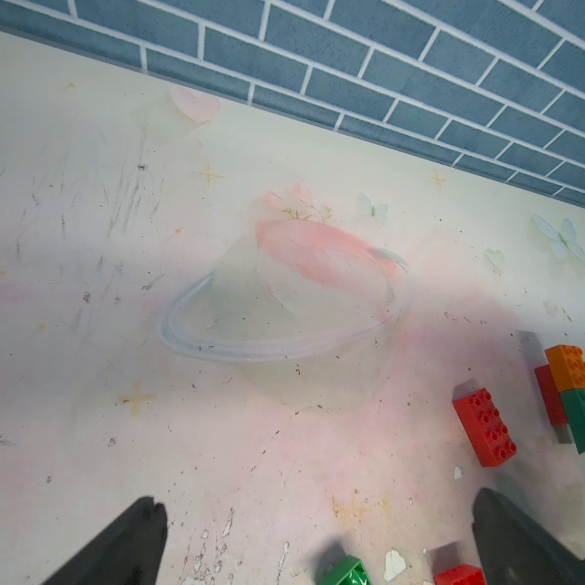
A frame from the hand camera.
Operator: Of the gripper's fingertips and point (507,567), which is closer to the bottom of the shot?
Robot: point (507,567)
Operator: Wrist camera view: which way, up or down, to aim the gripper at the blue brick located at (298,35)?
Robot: up
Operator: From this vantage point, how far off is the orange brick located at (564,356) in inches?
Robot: 14.5
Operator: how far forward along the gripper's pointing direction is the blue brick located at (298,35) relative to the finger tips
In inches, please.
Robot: 15.3
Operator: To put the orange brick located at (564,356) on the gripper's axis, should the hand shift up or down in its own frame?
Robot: down
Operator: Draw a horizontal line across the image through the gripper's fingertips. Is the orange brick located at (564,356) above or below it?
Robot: above
